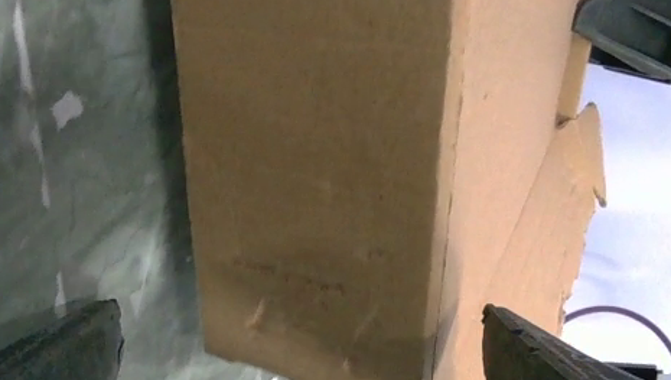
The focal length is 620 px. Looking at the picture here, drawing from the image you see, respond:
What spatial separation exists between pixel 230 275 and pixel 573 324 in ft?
2.35

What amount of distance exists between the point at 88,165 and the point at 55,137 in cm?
1.1

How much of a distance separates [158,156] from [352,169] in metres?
0.06

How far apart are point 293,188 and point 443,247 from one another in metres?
0.04

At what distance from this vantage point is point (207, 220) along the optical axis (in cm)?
15.0

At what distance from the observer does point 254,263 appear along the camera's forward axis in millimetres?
148

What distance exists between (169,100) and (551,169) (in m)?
0.21

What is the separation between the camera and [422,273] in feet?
0.42

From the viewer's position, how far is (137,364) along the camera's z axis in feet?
0.56

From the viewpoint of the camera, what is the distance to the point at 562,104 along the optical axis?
0.34m

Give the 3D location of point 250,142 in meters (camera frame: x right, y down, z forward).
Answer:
(-0.019, -0.010, 0.138)

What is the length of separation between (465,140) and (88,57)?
0.274 feet

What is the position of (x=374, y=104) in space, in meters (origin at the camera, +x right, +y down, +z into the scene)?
(0.008, -0.016, 0.123)

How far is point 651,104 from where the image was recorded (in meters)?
0.66

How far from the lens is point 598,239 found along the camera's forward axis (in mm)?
729

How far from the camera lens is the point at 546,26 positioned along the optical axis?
0.737ft

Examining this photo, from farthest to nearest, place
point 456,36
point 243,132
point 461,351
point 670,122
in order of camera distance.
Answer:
1. point 670,122
2. point 461,351
3. point 243,132
4. point 456,36

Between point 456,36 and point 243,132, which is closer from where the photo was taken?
point 456,36

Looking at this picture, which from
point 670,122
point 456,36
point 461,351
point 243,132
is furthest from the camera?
point 670,122

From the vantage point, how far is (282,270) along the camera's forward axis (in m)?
0.14

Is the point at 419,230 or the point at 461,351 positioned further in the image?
the point at 461,351

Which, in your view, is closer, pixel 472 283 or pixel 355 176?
pixel 355 176

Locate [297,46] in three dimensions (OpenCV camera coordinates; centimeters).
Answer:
(-0.8, -2.8, 12.7)
